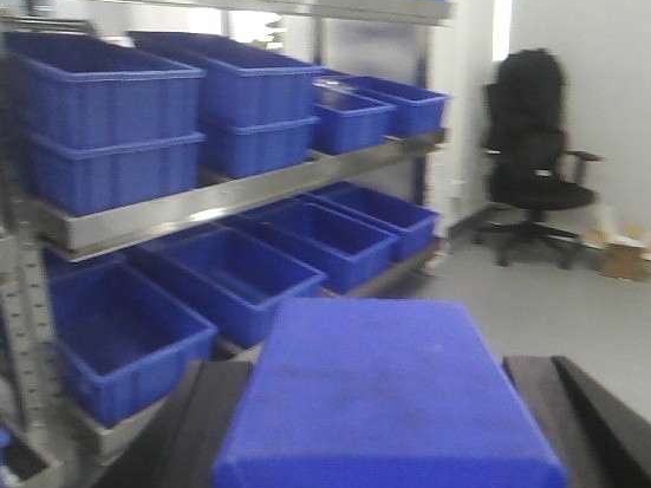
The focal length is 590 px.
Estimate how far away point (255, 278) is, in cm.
211.1
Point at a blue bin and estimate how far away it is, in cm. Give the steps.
Position in the image: (130, 340)
Edges: (63, 378), (163, 290)
Apparent span = √((163 − 63)² + (378 − 290)²) = 133 px
Physical span ≈ 36.1 cm
Distance = focal length × physical span ÷ apparent span = 590 × 36.1 ÷ 133 = 160.1 cm
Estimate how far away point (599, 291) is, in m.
2.729
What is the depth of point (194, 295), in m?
1.827
